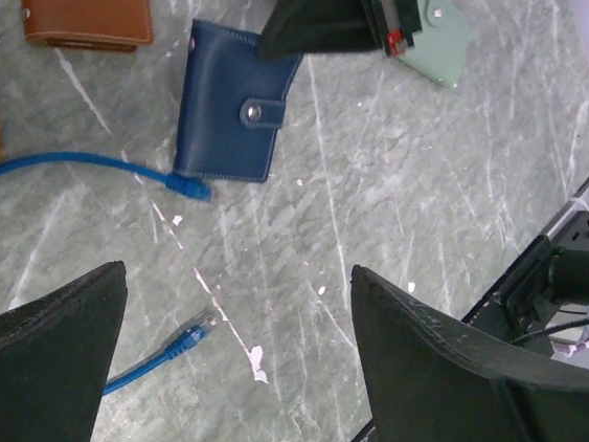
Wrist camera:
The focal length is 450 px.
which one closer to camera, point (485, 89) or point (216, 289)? Point (216, 289).
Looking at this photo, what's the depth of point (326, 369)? 39.8cm.
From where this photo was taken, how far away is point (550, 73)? 58.4cm.
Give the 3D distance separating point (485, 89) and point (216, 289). 37.7cm.
